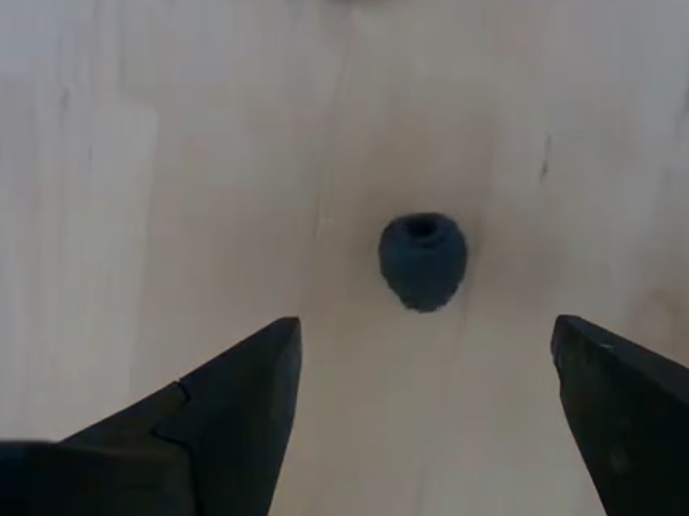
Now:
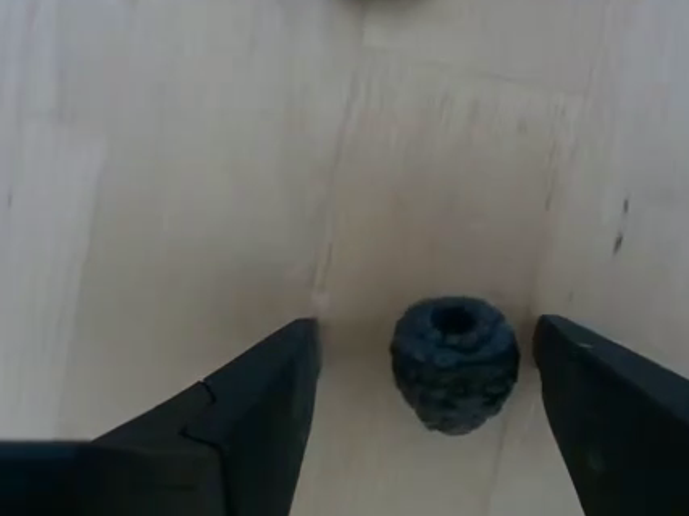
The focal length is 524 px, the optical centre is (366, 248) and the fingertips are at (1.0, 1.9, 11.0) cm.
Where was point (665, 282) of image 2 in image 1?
[577, 201]
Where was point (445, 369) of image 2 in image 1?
[415, 261]
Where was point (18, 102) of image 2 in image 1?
[95, 86]
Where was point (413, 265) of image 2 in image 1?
[392, 192]
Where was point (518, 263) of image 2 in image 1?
[468, 188]
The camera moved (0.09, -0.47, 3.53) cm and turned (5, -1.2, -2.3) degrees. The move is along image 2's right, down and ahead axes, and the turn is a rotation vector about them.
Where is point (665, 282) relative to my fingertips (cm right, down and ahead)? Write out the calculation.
In image 1: (577, 201)
Lens distortion: small
With the camera's turn undone = (577, 201) rotated by (-5, 1.2, 2.3) degrees = (590, 255)
Disparity in x = 590 - 665 = -75 px
Pixels from centre = 590 - 366 = 224 px
Depth = (focal length · move right - pixels from centre · move ahead) / disparity = (524 · 0.09 - 224 · 3.53) / (-75) = (47.16 - 790.72) / (-75) = -743.56 / (-75) = 9.9 cm
Right of the camera = (x - centre x) · depth / focal length = (665 - 366) · 9.9 / 524 = 5.6 cm
Down from the camera = (y - centre y) · depth / focal length = (282 - 248) · 9.9 / 524 = 0.6 cm
Offset = (right, down, depth) - fingertips = (5.6, 0.6, 9.9) - (1.0, 1.9, 11.0) = (4.6, -1.3, -1.1) cm
Between the fingers? maybe
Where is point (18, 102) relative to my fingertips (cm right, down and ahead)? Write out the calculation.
In image 1: (95, 86)
Lens distortion: small
With the camera's turn undone = (95, 86) rotated by (-5, 1.2, 2.3) degrees = (120, 126)
Disparity in x = 120 - 18 = 102 px
Pixels from centre = 120 - 366 = -246 px
Depth = (focal length · move right - pixels from centre · move ahead) / disparity = (524 · 0.09 - (-246) · 3.53) / 102 = (47.16 - (-868.38)) / 102 = 915.54 / 102 = 9.0 cm
Right of the camera = (x - centre x) · depth / focal length = (18 - 366) · 9.0 / 524 = -6.0 cm
Down from the camera = (y - centre y) · depth / focal length = (102 - 248) · 9.0 / 524 = -2.5 cm
Offset = (right, down, depth) - fingertips = (-6.0, -2.5, 9.0) - (1.0, 1.9, 11.0) = (-7.0, -4.4, -2.0) cm
Between the fingers? no
